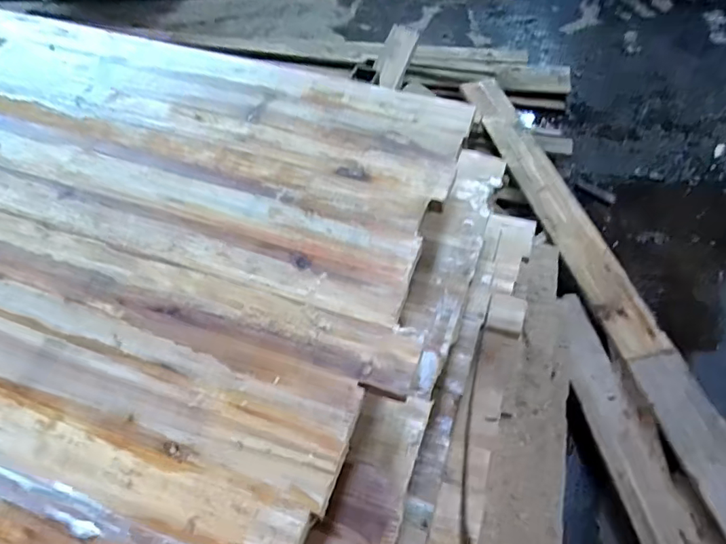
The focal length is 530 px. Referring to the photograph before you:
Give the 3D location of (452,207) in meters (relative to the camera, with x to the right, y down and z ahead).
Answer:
(0.103, -0.074, 0.603)

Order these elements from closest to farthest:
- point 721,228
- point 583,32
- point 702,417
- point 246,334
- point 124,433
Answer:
point 124,433
point 246,334
point 702,417
point 721,228
point 583,32

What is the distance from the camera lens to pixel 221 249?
0.47 metres

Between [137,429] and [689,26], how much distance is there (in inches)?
98.45

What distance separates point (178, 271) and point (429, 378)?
0.805ft

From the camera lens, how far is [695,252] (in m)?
1.47

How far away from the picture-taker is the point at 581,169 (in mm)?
1636

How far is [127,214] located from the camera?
500mm

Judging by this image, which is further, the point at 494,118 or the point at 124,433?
the point at 494,118

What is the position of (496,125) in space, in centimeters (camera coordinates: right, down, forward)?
(41.7, -45.8, 164.5)

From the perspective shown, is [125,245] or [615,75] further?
[615,75]

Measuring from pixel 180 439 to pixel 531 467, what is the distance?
0.50m

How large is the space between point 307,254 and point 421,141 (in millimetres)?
177

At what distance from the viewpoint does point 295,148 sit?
21.37 inches

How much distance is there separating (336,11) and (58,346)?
2.27 metres

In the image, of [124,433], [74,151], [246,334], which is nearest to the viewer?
[124,433]

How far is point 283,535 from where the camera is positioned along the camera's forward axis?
33.8cm

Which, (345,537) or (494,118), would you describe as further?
(494,118)

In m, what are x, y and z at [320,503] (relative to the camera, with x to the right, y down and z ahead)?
(-0.028, 0.153, 0.348)

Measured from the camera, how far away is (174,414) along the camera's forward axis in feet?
1.27

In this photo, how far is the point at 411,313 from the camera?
0.52m

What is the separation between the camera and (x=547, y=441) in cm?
73.7

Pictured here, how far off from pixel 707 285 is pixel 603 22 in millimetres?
1333
